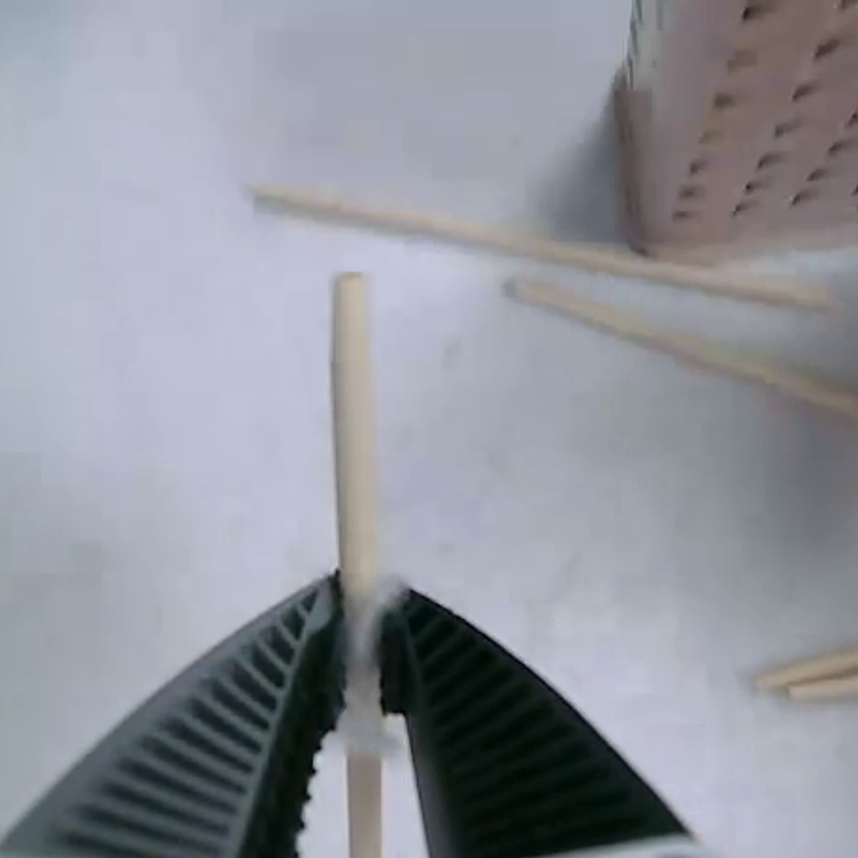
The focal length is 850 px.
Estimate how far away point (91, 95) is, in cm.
32.2
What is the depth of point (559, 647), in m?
0.268
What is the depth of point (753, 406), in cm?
26.3
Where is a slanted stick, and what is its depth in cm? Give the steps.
Pixel: (598, 259)
Edge pixels: (251, 192), (834, 302)
Apparent span = sqrt((834 - 251)^2 + (302 - 192)^2) = 593 px
Real span ≈ 19.7 cm
Depth = focal length * real span / apparent span = 850 * 19.7 / 593 = 28.2 cm
